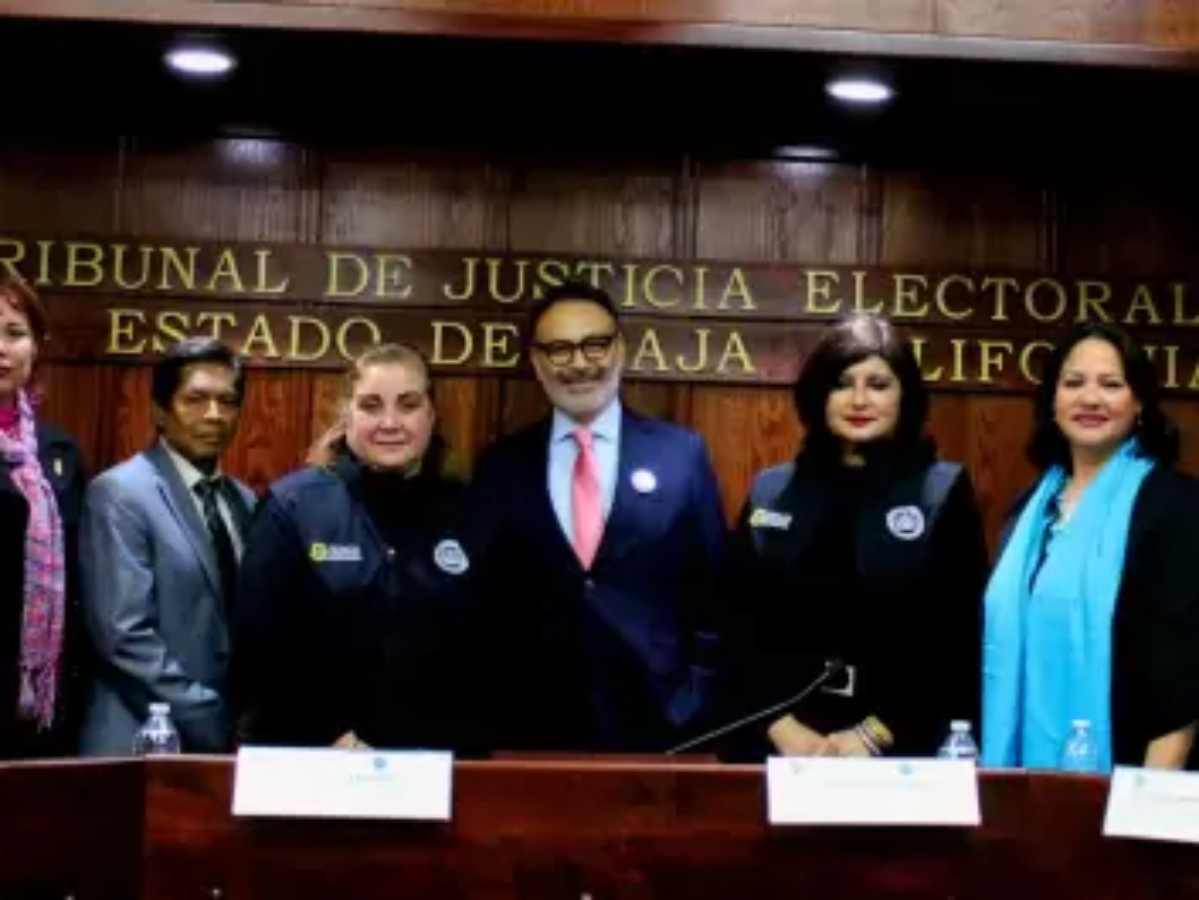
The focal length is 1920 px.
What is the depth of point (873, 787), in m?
2.631
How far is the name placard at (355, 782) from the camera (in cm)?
258.6
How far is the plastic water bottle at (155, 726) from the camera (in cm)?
319.1
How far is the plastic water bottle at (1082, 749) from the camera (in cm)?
350.8
